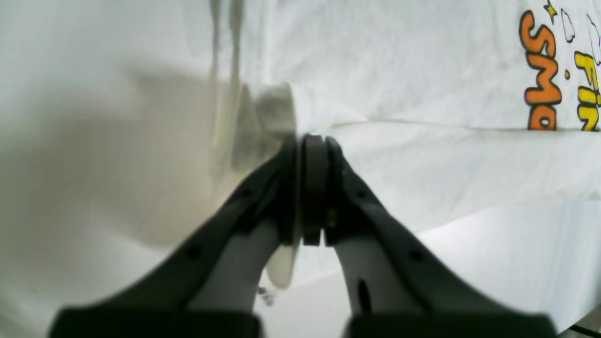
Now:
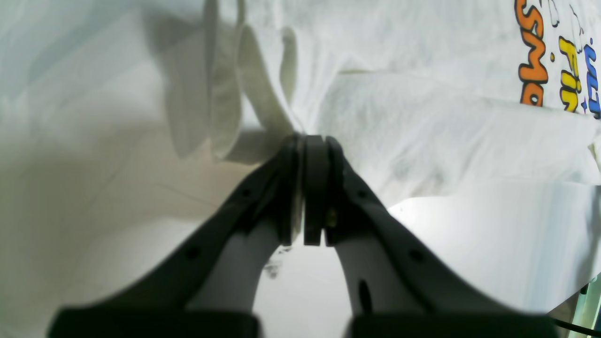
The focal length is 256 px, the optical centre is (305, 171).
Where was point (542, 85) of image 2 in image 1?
[554, 106]
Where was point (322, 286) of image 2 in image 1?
[314, 313]
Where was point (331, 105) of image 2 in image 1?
hidden
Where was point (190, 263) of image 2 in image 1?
on the gripper
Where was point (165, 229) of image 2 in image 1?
hidden
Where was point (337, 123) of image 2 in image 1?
hidden
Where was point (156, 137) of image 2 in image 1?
[171, 195]
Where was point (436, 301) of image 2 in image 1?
on the gripper
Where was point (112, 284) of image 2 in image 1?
hidden
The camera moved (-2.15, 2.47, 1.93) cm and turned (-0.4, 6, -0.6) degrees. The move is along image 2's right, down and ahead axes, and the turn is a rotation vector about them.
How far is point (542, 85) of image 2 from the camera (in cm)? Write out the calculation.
Same point in image 1: (554, 106)
Lens distortion: small
Without the rotation = (554, 106) rotated by (0.4, -6, 0.6) degrees = (507, 112)
Shift in x = 507 - 542 = -35 px
Pixels from centre = 507 - 305 = 202 px
Depth = (focal length * move right - pixels from centre * move ahead) / shift = (256 * (-2.15) - 202 * 1.93) / (-35) = (-550.4 - 389.86) / (-35) = -940.26 / (-35) = 26.9 cm
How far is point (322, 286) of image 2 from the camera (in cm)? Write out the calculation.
Same point in image 1: (314, 313)
Lens distortion: small
Without the rotation = (314, 313) rotated by (0.4, -6, 0.6) degrees = (286, 311)
Shift in x = 286 - 322 = -36 px
Pixels from centre = 286 - 305 = -19 px
Depth = (focal length * move right - pixels from centre * move ahead) / shift = (256 * (-2.15) - (-19) * 1.93) / (-36) = (-550.4 - (-36.67)) / (-36) = -513.73 / (-36) = 14.3 cm
